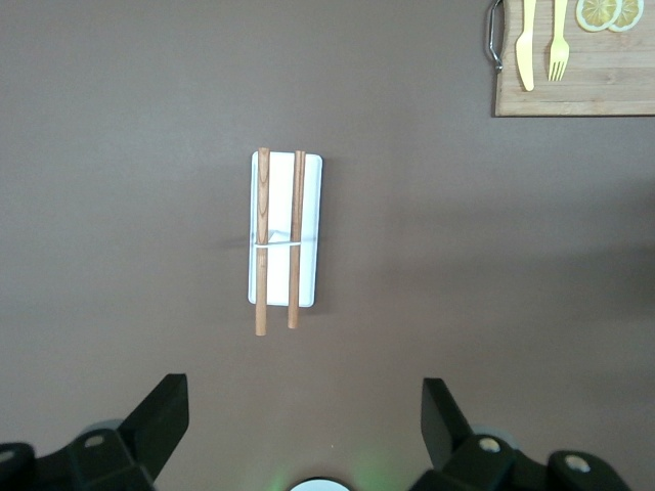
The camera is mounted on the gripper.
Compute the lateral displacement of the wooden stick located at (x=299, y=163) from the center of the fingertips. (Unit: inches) left: 1.2
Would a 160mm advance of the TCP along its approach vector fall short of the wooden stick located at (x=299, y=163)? Yes
